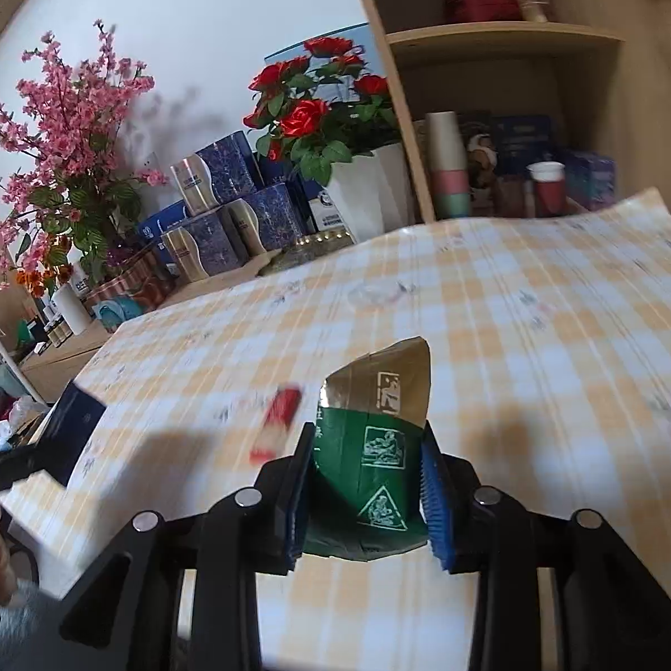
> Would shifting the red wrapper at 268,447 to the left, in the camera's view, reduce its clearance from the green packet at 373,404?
No
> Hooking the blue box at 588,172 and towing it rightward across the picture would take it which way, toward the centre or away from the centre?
Away from the centre
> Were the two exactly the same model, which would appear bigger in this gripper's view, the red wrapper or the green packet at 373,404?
The green packet
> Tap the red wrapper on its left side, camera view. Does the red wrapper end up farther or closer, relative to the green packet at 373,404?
Closer
